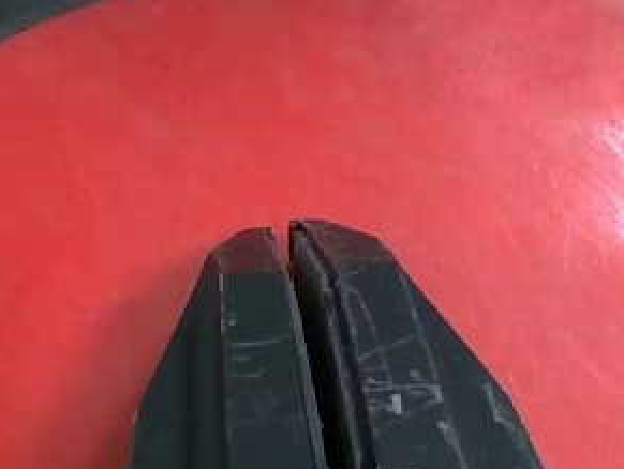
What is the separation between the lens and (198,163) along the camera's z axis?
0.118 metres

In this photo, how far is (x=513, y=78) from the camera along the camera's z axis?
0.444ft

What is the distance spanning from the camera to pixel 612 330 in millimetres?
114

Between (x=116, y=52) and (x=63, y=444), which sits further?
(x=116, y=52)

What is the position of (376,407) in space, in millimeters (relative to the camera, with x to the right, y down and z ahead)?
(5, 13, 67)

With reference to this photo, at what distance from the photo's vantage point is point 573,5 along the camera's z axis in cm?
14.5

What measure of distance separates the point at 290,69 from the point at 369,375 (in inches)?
2.80

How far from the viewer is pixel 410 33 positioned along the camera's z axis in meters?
0.137

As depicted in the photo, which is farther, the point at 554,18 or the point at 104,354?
the point at 554,18

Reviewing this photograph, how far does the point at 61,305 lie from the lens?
0.340ft

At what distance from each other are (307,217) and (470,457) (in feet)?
0.188

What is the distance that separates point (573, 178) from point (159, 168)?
2.33 inches

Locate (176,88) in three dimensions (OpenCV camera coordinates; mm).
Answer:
(-20, -22, 124)

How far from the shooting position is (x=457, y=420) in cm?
6.7

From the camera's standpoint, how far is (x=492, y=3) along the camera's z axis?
0.143 metres

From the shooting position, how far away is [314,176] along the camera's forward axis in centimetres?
12.1

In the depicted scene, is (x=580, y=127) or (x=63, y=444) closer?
(x=63, y=444)

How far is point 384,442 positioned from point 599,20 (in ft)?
0.338

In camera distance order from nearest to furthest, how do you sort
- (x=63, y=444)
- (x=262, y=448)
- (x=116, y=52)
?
1. (x=262, y=448)
2. (x=63, y=444)
3. (x=116, y=52)

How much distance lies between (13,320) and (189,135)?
0.036 meters

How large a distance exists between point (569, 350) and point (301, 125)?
4.7 centimetres

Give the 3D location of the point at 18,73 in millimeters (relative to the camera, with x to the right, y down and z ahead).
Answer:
(-43, -24, 120)

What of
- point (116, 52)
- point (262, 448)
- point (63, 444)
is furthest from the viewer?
point (116, 52)
